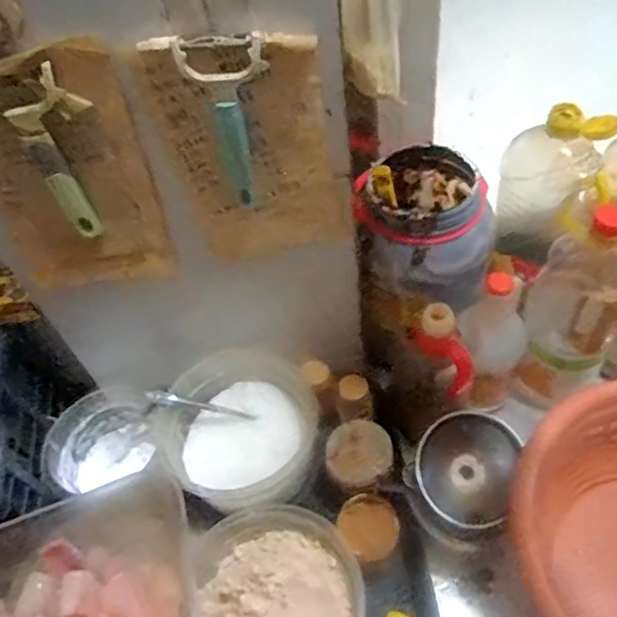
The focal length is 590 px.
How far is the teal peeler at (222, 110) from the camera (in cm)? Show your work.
Edge pixels: (178, 39), (251, 208)
True size ≈ 14.7 cm
Apparent size = √((251 - 178)² + (208 - 39)²) = 184 px
Distance = focal length × true size / apparent size = 590 × 14.7 / 184 = 47.1 cm
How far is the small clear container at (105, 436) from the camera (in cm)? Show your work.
Edge pixels: (41, 464), (146, 423)
True size ≈ 13.9 cm
Apparent size = √((146 - 41)² + (464 - 423)²) = 113 px
Distance = focal length × true size / apparent size = 590 × 13.9 / 113 = 72.6 cm
